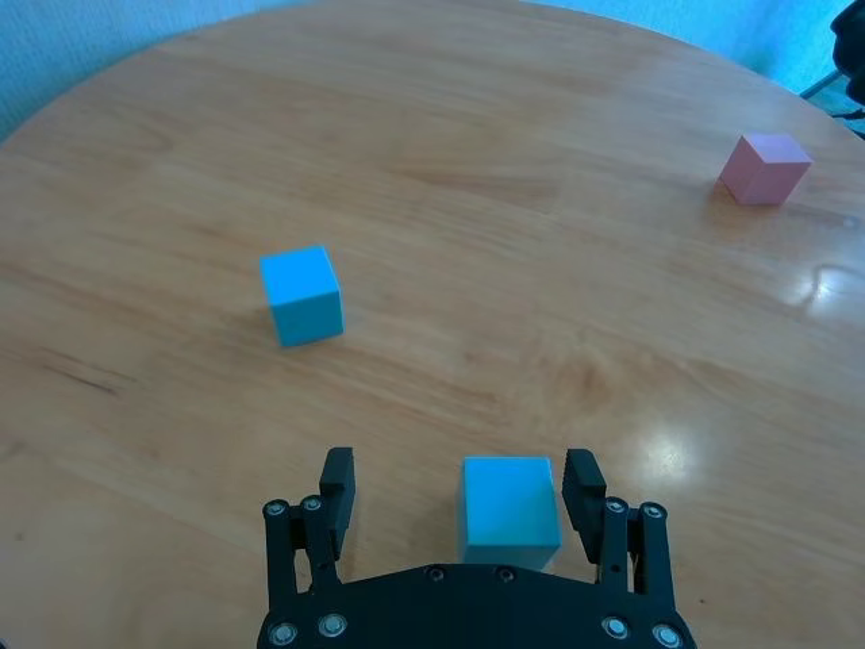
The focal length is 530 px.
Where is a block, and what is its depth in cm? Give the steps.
Position in the image: (302, 284)
Edges: (295, 251), (312, 340)
Size in the image = √((312 − 295)² + (340 − 251)²) = 91 px
Actual size ≈ 4.1 cm
Distance from the camera = focal length × actual size / size in the image = 530 × 4.1 / 91 = 23.9 cm
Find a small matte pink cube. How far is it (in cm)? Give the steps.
Position in the image: (767, 165)
Edges: (739, 202), (787, 135)
Size in the image = √((787 − 739)² + (202 − 135)²) = 82 px
Actual size ≈ 4.7 cm
Distance from the camera = focal length × actual size / size in the image = 530 × 4.7 / 82 = 30.4 cm
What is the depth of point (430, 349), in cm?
24.7
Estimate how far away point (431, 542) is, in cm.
19.2
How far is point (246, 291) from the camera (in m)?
0.27
